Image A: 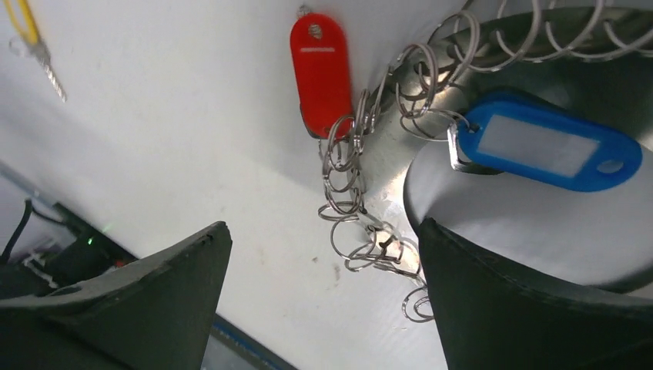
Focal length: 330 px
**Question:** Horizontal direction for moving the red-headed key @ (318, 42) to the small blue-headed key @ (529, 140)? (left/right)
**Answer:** right

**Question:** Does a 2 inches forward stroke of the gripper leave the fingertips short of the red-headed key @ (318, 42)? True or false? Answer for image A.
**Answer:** false

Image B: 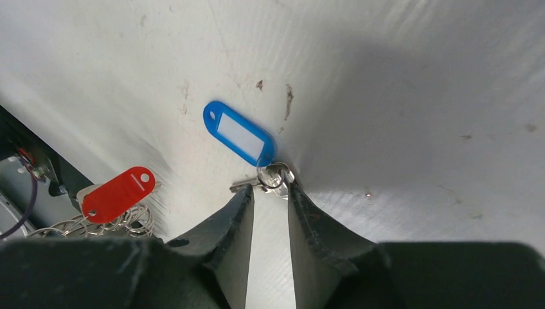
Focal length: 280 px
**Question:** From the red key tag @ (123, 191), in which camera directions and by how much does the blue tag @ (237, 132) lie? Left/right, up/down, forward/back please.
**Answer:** right 3.0 inches, up 1.4 inches and back 1.0 inches

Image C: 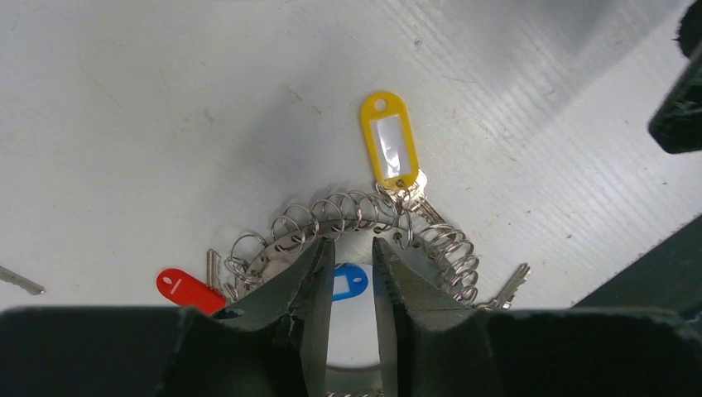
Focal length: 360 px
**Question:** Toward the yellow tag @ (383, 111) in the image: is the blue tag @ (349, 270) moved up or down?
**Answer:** up

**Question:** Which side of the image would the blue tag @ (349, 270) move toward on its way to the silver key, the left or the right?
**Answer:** right

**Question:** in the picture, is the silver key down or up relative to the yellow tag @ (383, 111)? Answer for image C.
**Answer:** down

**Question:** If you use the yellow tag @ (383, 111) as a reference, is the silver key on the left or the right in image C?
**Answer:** right

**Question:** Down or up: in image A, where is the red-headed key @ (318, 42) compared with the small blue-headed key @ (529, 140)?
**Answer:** up

